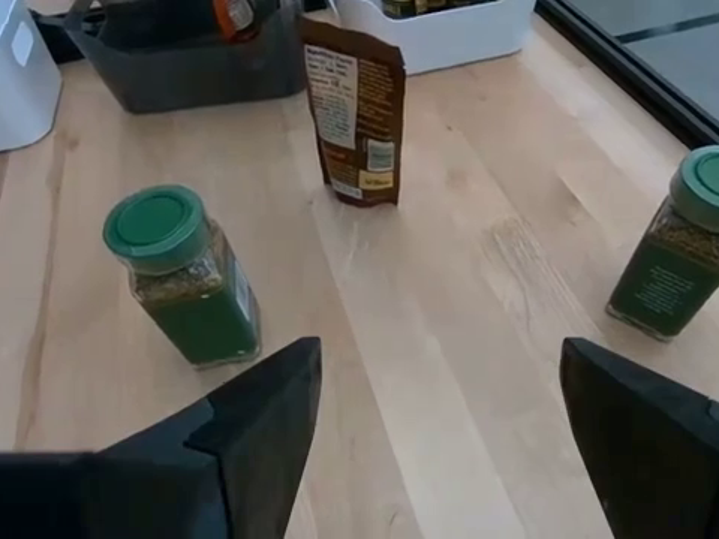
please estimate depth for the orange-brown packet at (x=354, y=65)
about 29.7 centimeters

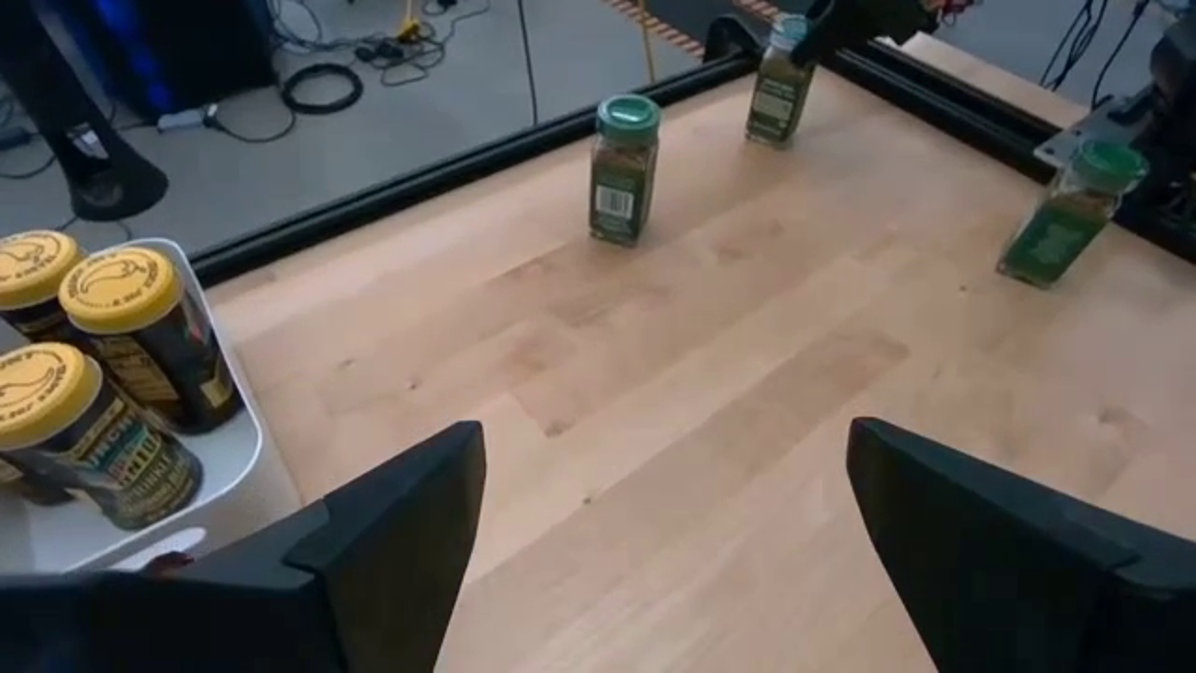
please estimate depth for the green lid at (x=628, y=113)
about 42.1 centimeters

